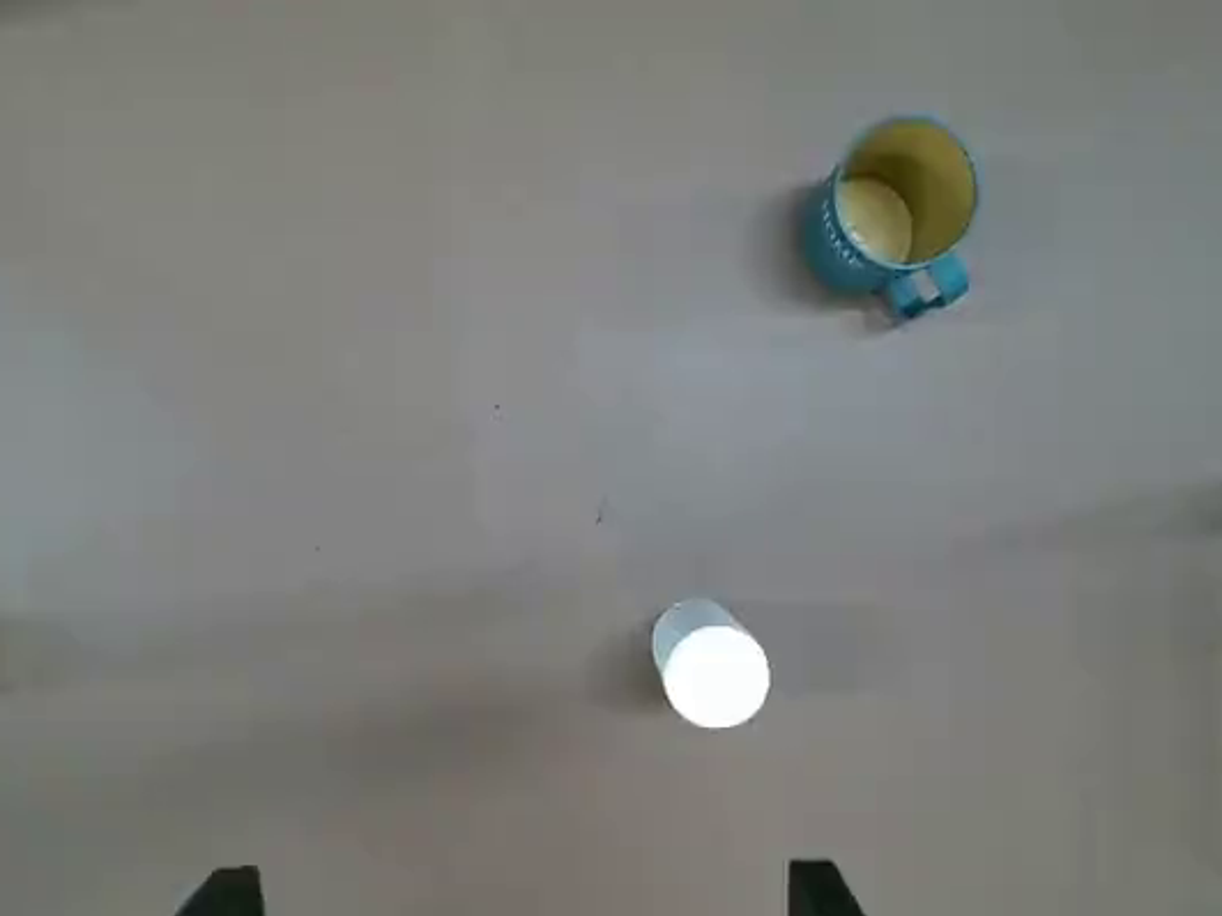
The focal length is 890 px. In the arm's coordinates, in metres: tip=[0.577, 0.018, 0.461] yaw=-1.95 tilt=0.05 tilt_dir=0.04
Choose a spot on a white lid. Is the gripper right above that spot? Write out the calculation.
White lid: at (714, 680)
Going straight down, the gripper lands at: (586, 589)
Error right in the image ≈ 0.071 m
Error up in the image ≈ -0.036 m
Image right, in the arm's axes = (cos(yaw), sin(yaw)) = (cos(-1.95), sin(-1.95)) = (-0.370, -0.929)
Image up, in the arm's axes = (-sin(yaw), cos(yaw)) = (0.929, -0.370)
Move = error right * image right + error up * image up = 0.071 * (-0.370, -0.929) + (-0.036) * (0.929, -0.370) = (-0.060, -0.053) m
Goal = tip + move = (0.577, 0.018) + (-0.060, -0.053) = (0.517, -0.035) m
Distance to move = sqrt((-0.060)^2 + (-0.053)^2) = 0.080 m
Lined up (within 0.02 m)? 0.080 >= 0.02, so no
